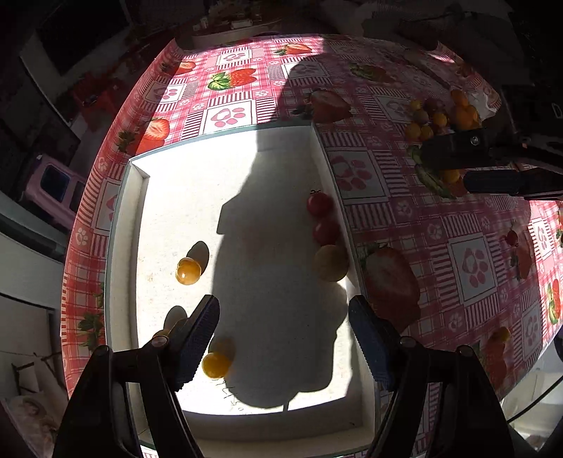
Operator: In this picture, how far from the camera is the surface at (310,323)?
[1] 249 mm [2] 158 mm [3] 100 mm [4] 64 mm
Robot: 2
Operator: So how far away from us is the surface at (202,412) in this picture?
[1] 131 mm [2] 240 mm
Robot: 1
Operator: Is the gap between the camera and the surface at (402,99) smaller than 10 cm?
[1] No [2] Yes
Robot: 1
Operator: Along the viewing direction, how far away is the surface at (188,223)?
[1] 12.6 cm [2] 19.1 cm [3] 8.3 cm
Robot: 2
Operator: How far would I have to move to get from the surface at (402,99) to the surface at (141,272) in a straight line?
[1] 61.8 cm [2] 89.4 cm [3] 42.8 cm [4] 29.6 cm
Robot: 3
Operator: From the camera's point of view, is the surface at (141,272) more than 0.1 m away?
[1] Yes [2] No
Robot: 1
